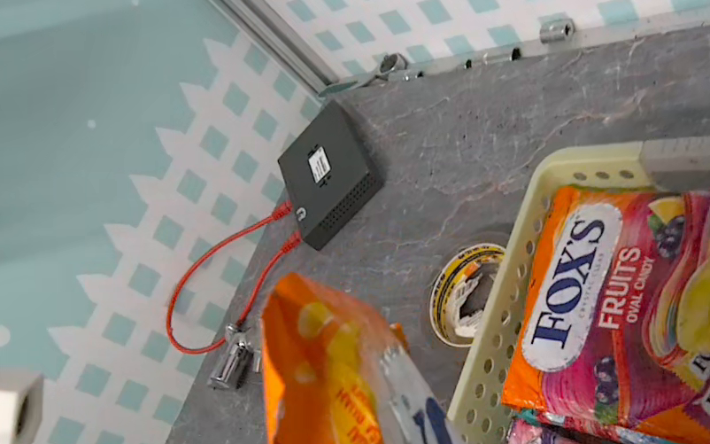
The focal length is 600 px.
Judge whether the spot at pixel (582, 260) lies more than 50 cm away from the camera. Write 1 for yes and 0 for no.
0
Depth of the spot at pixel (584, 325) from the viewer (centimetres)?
It's 30.3 cm away.
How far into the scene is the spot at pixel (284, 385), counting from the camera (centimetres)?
Roughly 9.5 cm from the viewpoint.
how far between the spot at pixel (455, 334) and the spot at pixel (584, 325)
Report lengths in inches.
Estimated: 6.2 in.
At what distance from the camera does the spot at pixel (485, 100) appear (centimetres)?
It's about 58.3 cm away.
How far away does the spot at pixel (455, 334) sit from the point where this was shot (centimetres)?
45.3 cm, roughly.
